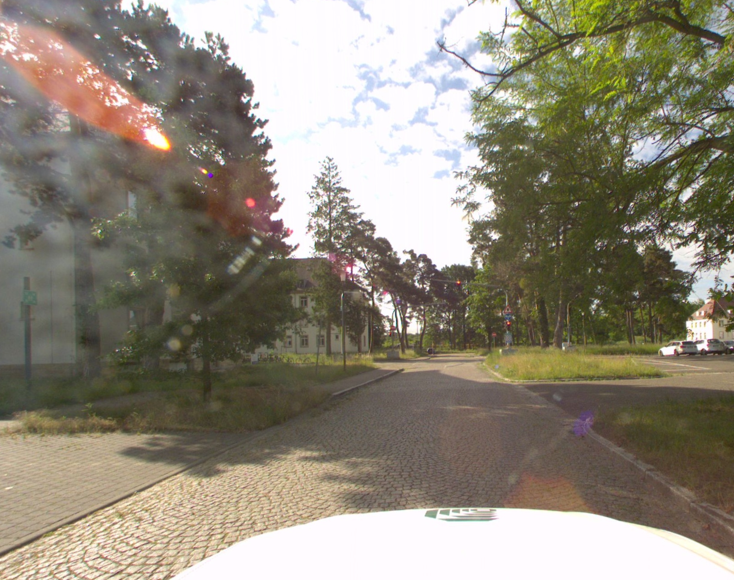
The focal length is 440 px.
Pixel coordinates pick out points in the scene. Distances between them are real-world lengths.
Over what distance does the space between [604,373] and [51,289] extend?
87.6 feet

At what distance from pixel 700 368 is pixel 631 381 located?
7601 mm

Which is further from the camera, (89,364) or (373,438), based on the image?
(89,364)

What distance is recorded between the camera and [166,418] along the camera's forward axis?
10375 mm

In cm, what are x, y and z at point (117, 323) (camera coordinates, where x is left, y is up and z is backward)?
(1334, -202, -2769)

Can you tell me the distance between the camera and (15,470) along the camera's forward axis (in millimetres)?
7051

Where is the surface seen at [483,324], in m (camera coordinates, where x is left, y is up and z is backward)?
(-18.39, -5.16, -65.74)

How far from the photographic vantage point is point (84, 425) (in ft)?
33.3

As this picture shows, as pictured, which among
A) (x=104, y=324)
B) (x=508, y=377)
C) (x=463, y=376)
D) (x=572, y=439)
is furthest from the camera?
(x=104, y=324)

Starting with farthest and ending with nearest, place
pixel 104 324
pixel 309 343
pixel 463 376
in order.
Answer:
pixel 309 343, pixel 104 324, pixel 463 376

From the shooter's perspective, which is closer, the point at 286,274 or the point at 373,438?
the point at 373,438

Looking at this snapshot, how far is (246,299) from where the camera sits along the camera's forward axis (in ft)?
42.3

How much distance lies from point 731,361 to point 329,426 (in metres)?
25.0

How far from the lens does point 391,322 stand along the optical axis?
197ft

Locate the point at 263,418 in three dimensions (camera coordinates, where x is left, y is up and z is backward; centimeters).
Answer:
(214, -279, -998)

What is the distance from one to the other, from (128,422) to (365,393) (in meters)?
6.99

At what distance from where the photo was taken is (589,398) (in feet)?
35.1

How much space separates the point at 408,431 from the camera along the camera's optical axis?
25.0 feet

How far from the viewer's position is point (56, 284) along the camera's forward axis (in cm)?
2543

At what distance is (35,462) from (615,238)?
9731 mm

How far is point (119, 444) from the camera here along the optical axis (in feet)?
27.9

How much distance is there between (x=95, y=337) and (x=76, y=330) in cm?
77

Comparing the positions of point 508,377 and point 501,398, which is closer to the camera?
point 501,398
